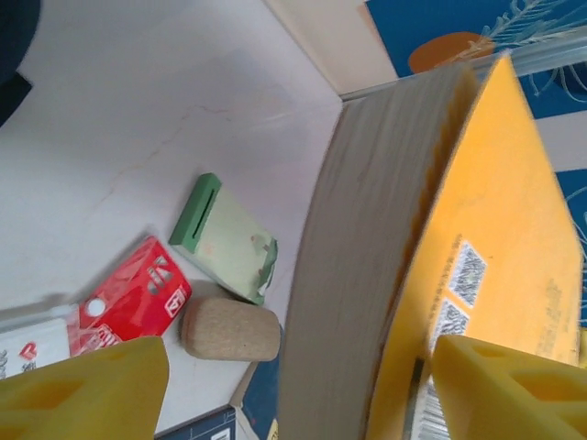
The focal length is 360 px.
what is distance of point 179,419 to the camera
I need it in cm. That's 33.6cm.
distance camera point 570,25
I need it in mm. 647mm or so.
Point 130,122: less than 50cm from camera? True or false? true
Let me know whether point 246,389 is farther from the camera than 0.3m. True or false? true
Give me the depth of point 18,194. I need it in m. That's 0.236m.
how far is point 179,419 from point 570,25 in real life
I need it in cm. 87.0cm
